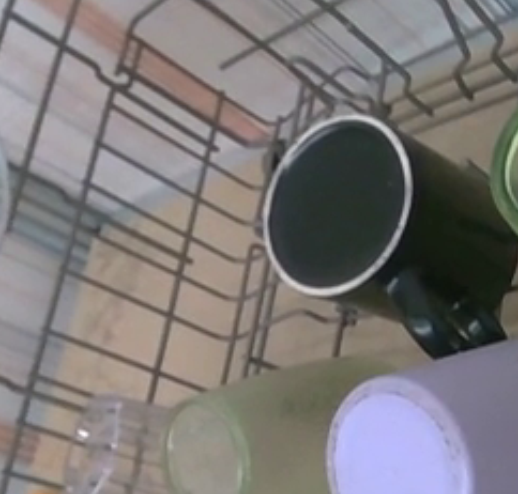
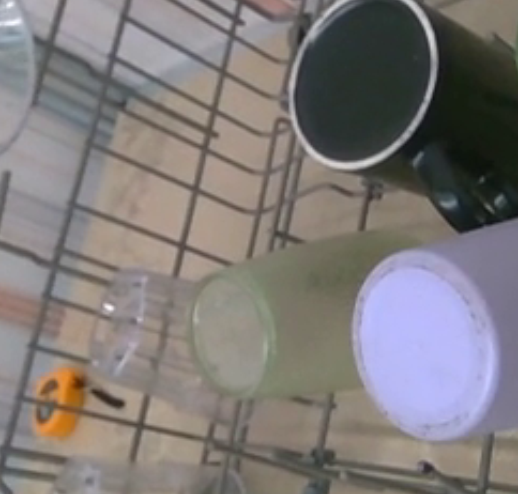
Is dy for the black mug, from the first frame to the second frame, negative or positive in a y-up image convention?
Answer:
Positive
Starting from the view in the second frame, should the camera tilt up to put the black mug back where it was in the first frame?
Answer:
Yes
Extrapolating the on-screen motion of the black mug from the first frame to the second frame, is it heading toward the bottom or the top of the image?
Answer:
The top
